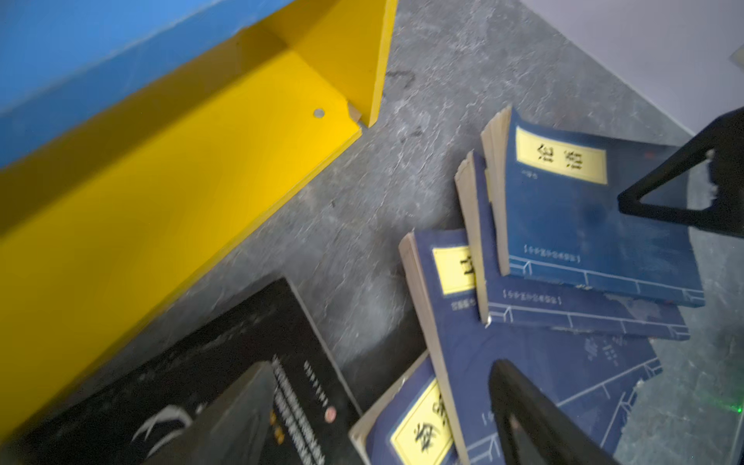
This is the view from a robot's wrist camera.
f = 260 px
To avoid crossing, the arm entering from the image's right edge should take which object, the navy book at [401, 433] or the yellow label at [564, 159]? the yellow label
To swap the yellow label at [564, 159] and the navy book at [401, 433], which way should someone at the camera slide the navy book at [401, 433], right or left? right
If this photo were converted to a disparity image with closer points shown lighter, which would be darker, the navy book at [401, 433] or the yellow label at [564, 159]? the yellow label
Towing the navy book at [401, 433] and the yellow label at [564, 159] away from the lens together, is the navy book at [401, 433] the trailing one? yes
